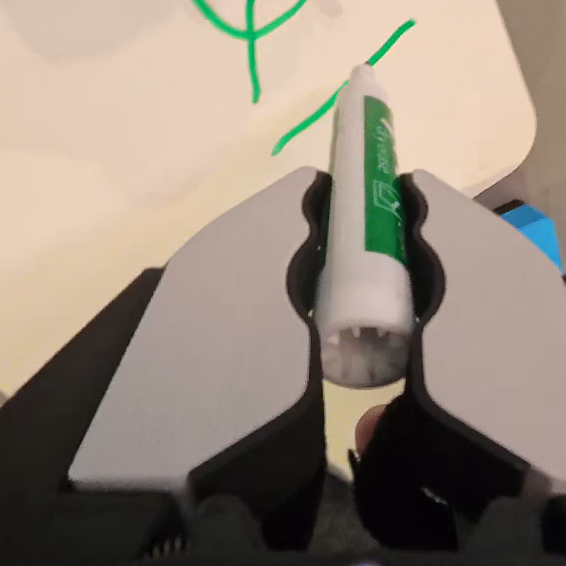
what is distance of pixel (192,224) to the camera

0.208 m.

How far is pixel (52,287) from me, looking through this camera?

0.209 m.

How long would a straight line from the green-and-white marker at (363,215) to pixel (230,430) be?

0.049 m.

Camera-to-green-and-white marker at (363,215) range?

0.104 m.

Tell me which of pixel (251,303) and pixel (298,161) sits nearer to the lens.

Pixel (251,303).

